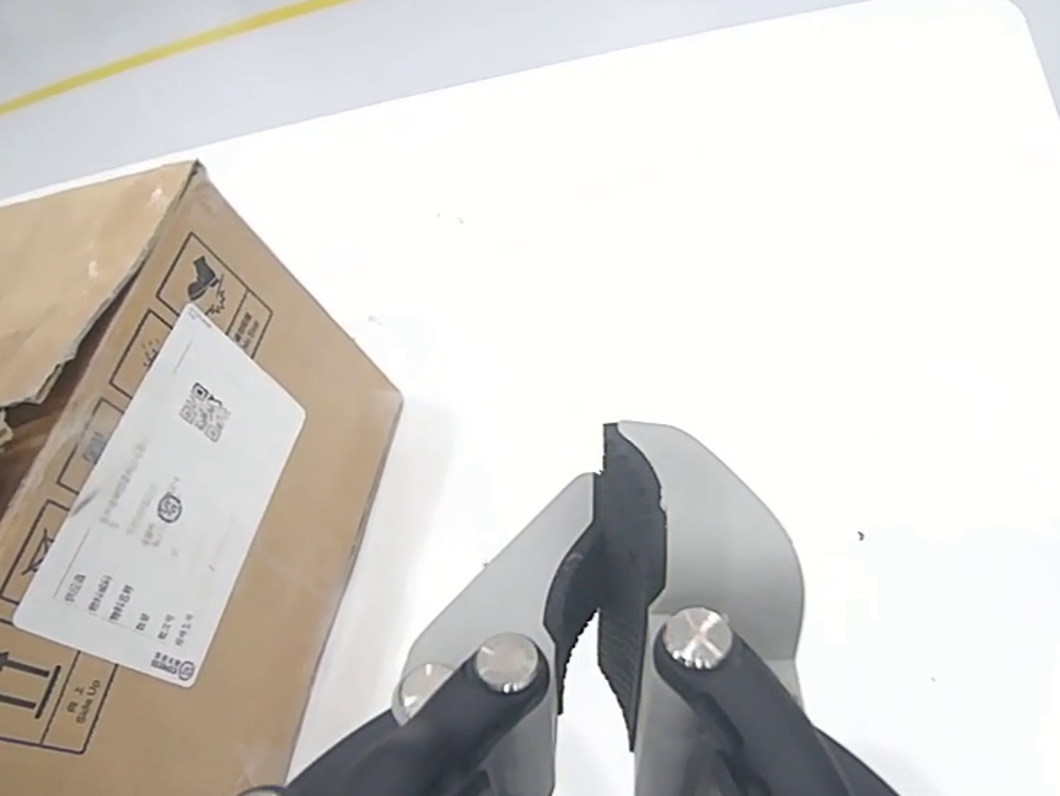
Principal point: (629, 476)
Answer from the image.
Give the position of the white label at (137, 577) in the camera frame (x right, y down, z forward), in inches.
(-6.7, 1.5, 9.6)
